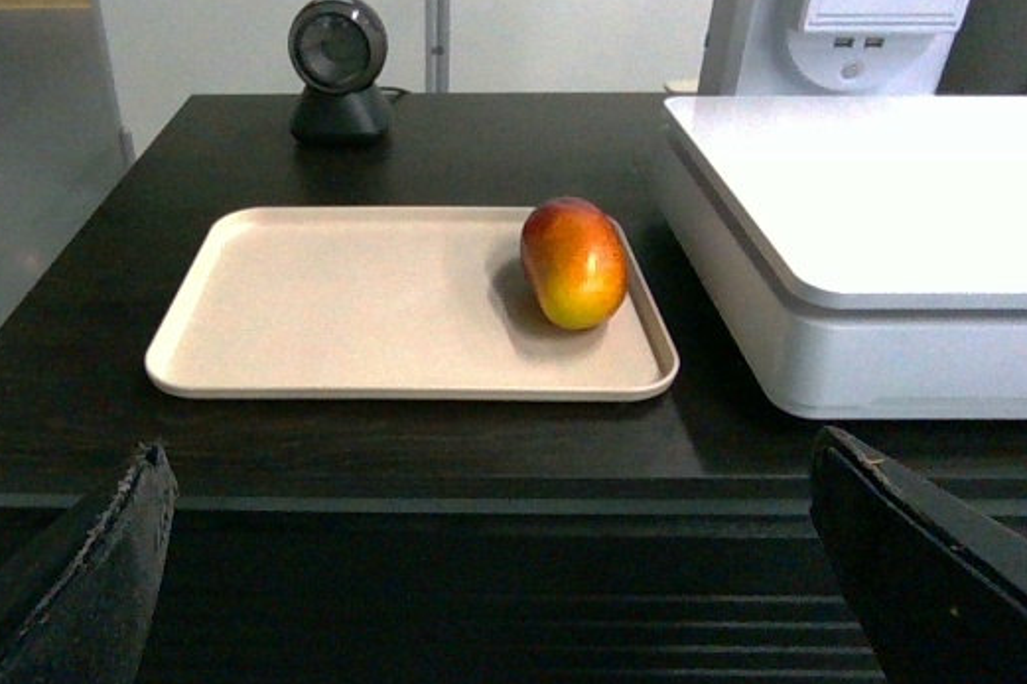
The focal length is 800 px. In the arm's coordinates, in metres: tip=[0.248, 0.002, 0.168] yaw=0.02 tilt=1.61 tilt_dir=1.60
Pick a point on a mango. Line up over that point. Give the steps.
Mango: pixel (572, 265)
Where the gripper would land: below the picture
Error right in the picture ≈ 0.084 m
Error up in the picture ≈ 0.333 m
Picture right, in the arm's axes = (cos(yaw), sin(yaw)) = (cos(0.02), sin(0.02)) = (1.000, 0.020)
Picture up, in the arm's axes = (-sin(yaw), cos(yaw)) = (-0.020, 1.000)
Move = error right · picture right + error up · picture up = 0.084 · (1.000, 0.020) + 0.333 · (-0.020, 1.000) = (0.077, 0.335) m
New position = tip + move = (0.248, 0.002) + (0.077, 0.335) = (0.325, 0.337) m
Distance to move = √(0.077² + 0.335²) = 0.344 m
Lined up before moving (within 0.02 m)? 0.344 ≥ 0.02, so no
